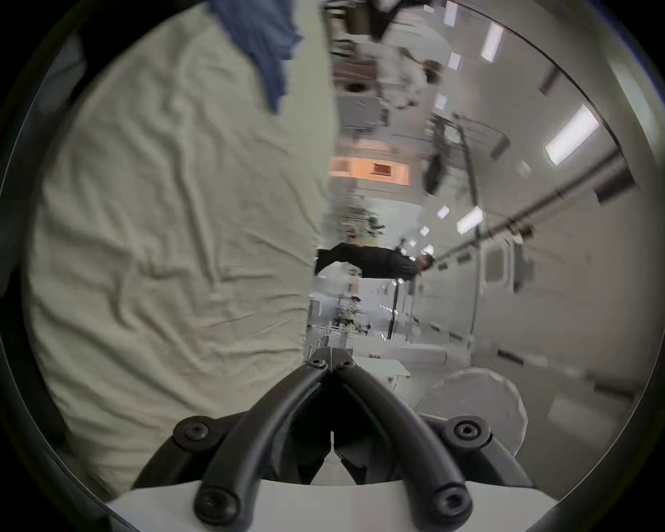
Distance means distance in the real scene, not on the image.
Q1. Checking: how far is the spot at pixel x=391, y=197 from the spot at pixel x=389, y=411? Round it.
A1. 7.3 metres.

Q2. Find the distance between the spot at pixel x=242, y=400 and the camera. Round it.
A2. 0.5 metres.

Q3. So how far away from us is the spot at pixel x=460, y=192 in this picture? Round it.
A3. 5.7 metres.

